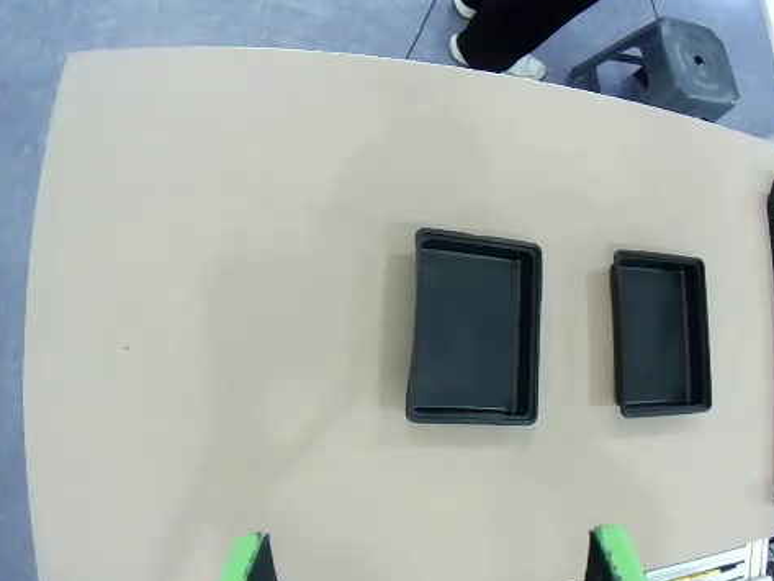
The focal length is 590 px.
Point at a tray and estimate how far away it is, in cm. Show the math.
Position in the image: (480, 283)
Opposite edges: (415, 326), (539, 329)
Size in pixels = sqrt((539 - 415)**2 + (329 - 326)**2) = 124 px
Physical size ~ 12.9 cm
Distance = focal length * physical size / size in pixels = 590 * 12.9 / 124 = 61.4 cm
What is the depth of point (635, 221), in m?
0.677
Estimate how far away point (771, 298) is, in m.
0.745
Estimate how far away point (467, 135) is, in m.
0.618
